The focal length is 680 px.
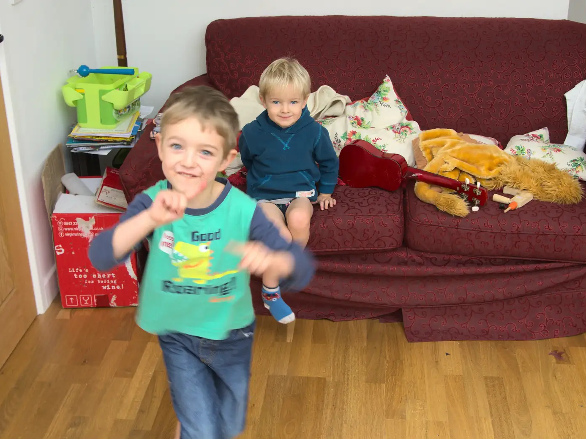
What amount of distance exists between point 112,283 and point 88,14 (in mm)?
1363

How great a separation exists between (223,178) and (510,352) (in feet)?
4.74

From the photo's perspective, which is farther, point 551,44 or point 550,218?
point 551,44

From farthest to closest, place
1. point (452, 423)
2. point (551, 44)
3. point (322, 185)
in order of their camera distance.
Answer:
point (551, 44), point (322, 185), point (452, 423)

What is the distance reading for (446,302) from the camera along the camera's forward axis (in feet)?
8.20

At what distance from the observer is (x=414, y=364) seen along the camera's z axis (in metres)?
2.37

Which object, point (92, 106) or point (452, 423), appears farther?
point (92, 106)

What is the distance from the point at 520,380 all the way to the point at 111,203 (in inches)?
62.8

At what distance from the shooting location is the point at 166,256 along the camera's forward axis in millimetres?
1443

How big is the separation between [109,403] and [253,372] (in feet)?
1.56

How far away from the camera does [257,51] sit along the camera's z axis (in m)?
2.98

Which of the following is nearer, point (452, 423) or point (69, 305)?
point (452, 423)

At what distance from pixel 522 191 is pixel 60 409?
1.75 m

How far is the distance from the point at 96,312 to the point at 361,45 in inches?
62.2

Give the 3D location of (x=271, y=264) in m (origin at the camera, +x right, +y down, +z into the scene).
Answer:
(-0.04, 0.09, 1.30)

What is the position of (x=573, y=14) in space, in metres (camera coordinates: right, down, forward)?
(1.34, -0.98, 3.26)

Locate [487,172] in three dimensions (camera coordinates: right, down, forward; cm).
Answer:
(73, -17, 255)

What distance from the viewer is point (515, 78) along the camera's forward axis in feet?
9.60

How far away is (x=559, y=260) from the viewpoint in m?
2.42

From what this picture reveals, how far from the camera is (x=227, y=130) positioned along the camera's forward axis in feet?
4.51

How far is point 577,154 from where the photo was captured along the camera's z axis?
269 centimetres

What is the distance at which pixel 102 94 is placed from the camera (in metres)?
2.74

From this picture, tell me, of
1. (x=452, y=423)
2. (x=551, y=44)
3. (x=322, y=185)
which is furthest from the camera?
(x=551, y=44)
